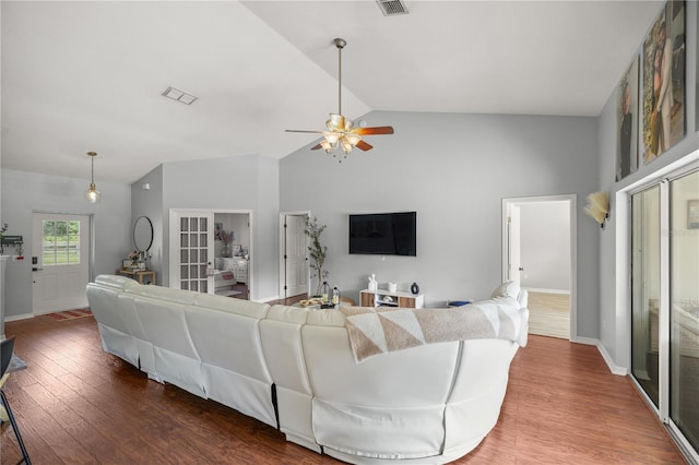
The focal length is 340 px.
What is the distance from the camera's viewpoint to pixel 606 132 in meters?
3.86

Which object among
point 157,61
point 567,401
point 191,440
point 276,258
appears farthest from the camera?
point 276,258

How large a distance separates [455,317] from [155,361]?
2744mm

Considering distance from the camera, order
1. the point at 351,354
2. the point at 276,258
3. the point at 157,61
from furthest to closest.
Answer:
the point at 276,258 > the point at 157,61 > the point at 351,354

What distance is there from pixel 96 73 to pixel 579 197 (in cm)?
588

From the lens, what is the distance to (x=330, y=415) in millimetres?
2037

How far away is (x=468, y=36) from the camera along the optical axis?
2902 mm

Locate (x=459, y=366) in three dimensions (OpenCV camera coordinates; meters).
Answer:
(0.62, 0.76, 1.91)

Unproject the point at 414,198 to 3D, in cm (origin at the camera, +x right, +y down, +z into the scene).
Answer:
(109, -58, 563)

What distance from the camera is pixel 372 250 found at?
600 centimetres

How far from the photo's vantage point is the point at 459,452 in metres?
2.06

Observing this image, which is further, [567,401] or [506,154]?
[506,154]

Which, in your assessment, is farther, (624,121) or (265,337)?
(624,121)

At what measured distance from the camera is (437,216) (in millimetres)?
5426

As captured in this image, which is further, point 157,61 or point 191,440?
point 157,61

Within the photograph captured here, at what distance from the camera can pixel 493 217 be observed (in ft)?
16.4

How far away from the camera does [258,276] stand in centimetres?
674

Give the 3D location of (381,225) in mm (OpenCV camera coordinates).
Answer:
(565, -125, 5891)

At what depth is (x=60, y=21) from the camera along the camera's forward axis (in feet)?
9.39

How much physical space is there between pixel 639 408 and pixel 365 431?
2407 mm

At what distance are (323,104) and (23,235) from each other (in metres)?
5.48

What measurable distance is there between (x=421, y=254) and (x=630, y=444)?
140 inches

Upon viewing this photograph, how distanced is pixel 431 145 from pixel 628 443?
14.1ft
